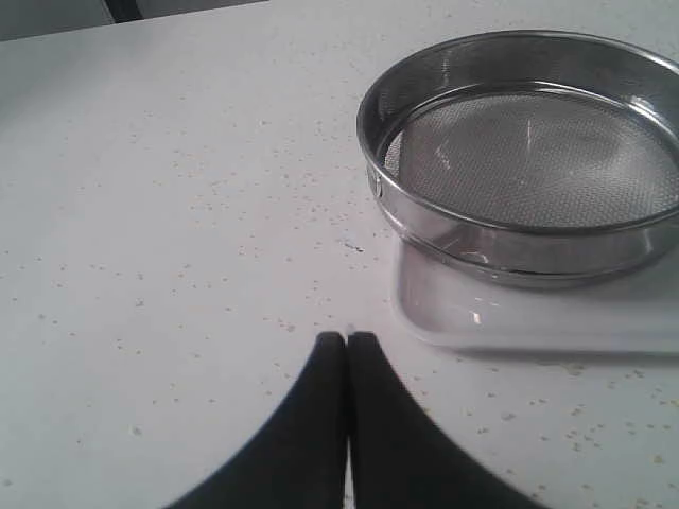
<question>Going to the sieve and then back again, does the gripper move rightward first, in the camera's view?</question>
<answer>Yes.</answer>
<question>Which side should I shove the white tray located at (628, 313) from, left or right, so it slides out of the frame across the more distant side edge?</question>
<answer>Right.</answer>
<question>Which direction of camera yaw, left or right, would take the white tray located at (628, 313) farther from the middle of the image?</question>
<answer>Left.</answer>
